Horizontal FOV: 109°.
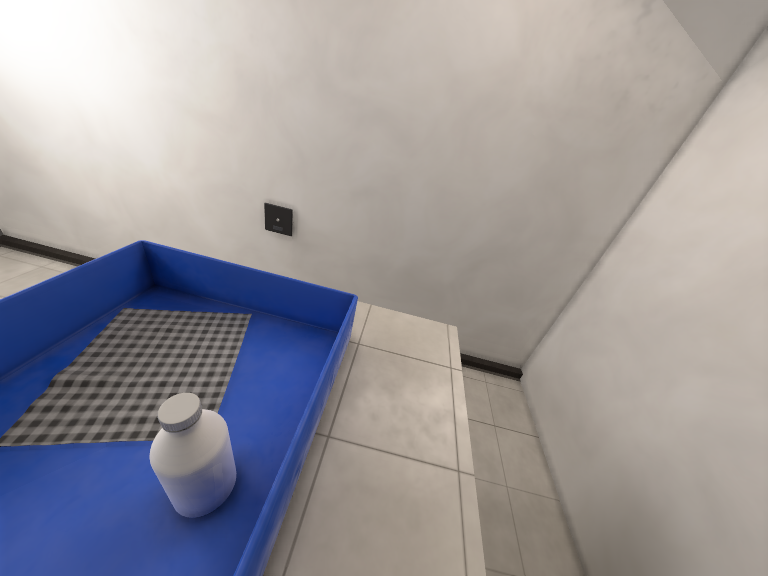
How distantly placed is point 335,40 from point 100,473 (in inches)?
57.62

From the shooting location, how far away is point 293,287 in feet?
2.203

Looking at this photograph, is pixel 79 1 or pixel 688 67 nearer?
pixel 688 67

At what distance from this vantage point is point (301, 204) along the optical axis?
1491 millimetres

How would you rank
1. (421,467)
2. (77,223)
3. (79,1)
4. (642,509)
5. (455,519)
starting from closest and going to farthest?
(455,519)
(421,467)
(642,509)
(79,1)
(77,223)

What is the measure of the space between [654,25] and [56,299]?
6.144 ft

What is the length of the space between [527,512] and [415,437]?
1.103m

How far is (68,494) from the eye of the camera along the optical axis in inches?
14.66

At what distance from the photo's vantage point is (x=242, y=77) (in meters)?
1.222

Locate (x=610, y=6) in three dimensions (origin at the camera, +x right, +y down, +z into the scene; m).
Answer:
(0.782, -0.971, 0.952)

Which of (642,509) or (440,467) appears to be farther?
(642,509)

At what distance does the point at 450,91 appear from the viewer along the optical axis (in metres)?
1.140

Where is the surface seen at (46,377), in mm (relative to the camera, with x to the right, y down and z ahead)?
(-598, 159, 489)

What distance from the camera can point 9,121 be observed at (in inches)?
58.56

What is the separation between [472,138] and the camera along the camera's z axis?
1216 mm

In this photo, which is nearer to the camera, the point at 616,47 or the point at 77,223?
the point at 616,47

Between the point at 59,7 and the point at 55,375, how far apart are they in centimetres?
173.4

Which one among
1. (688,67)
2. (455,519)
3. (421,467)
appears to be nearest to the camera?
(455,519)

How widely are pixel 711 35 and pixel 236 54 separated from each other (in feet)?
5.846

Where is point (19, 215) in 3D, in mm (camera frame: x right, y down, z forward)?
(-2398, -477, 1816)

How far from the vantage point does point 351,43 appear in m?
1.106

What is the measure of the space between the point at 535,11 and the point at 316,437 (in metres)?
1.504

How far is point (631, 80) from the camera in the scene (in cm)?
104.2
